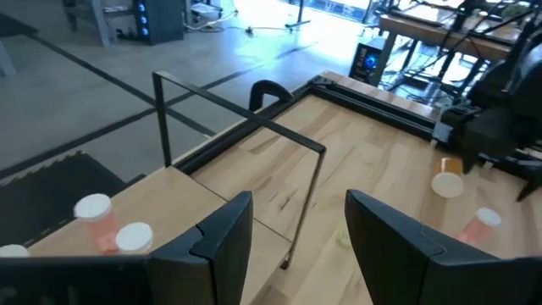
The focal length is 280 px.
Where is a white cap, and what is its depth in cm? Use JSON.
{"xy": [134, 235], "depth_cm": 21.9}
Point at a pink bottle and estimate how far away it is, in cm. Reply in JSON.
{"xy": [475, 234], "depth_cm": 37.1}
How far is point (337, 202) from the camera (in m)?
0.425
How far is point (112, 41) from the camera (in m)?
2.991
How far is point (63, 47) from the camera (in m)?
2.737
